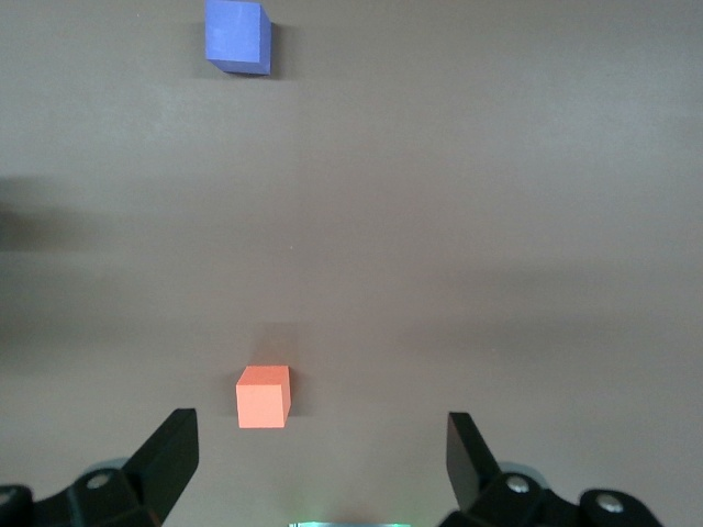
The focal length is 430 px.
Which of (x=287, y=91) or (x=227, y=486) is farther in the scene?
(x=227, y=486)

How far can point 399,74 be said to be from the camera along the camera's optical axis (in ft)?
1.714

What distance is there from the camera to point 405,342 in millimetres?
600

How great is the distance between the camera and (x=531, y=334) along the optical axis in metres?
0.598

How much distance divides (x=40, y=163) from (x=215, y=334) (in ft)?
1.038

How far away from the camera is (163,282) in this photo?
1.901ft

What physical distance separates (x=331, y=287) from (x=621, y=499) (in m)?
0.495

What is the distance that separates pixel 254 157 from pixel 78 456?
0.525 meters

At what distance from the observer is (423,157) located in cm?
54.5

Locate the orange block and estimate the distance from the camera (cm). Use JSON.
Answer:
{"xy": [265, 396], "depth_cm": 55.5}

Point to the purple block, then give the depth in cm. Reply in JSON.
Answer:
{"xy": [238, 36], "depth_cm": 45.8}

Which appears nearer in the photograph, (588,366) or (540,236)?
(540,236)

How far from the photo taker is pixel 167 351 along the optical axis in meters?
0.602

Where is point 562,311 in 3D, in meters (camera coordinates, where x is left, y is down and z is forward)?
(-0.291, 0.064, 0.590)

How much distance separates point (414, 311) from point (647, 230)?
1.085 ft

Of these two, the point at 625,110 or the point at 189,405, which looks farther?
the point at 189,405

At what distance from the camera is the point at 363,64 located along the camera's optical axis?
52.0cm

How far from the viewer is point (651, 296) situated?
58.6 centimetres

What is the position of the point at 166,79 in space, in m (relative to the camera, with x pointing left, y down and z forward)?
(0.233, -0.230, 0.522)
